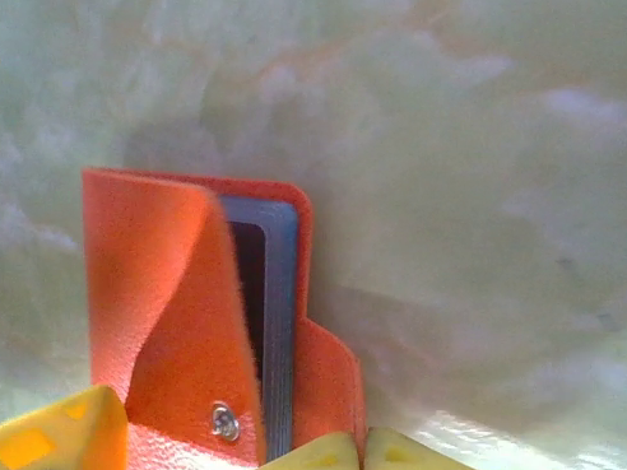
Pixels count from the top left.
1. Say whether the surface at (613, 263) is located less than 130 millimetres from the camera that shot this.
yes
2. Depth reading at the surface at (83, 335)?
around 163 millimetres
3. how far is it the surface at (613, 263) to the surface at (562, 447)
around 41 millimetres
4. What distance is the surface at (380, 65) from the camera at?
around 111 millimetres
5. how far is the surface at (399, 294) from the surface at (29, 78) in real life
around 132 millimetres
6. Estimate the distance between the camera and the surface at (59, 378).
around 172 millimetres
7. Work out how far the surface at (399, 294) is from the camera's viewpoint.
around 113 millimetres
